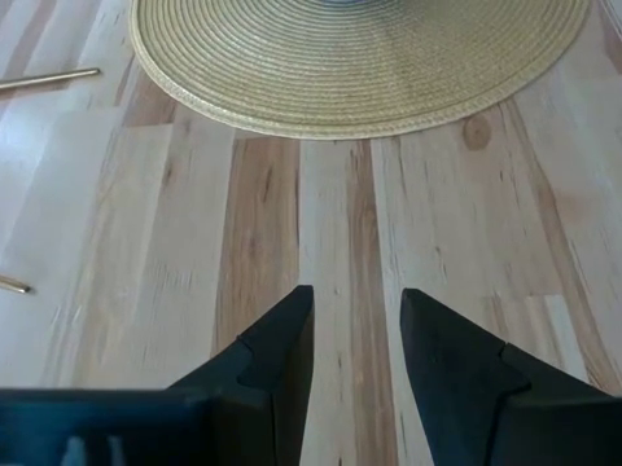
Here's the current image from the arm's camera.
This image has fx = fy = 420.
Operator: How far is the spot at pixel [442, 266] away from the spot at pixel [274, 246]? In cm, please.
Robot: Approximately 9.2 cm.
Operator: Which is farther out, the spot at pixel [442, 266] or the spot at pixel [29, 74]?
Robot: The spot at pixel [29, 74].
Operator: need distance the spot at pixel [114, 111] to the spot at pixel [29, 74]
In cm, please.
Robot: Approximately 9.8 cm.
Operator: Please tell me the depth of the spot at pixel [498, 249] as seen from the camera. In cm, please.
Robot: Approximately 21.7 cm.
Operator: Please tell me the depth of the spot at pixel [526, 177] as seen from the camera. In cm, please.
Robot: Approximately 23.6 cm.
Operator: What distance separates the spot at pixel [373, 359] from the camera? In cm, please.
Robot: Approximately 19.9 cm.
